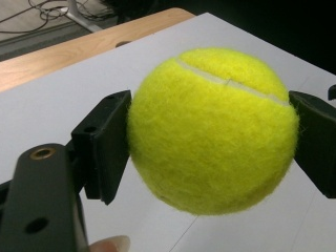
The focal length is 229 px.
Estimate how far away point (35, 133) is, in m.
0.270
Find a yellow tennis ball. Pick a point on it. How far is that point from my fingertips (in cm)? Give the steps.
Where the fingertips would meet: at (214, 129), depth ~ 11.2 cm
Yellow tennis ball: at (210, 128), depth ~ 7.5 cm
Forward = object depth - fingertip depth = 7.5 - 11.2 = -3.7 cm
Right of the fingertips ~ -0.5 cm
Down from the fingertips ~ -0.1 cm
Distance = sqrt(forward**2 + right**2 + down**2) = sqrt((-3.7)**2 + (-0.5)**2 + (-0.1)**2) = 3.7 cm
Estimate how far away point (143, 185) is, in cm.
24.9
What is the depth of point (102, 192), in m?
0.080
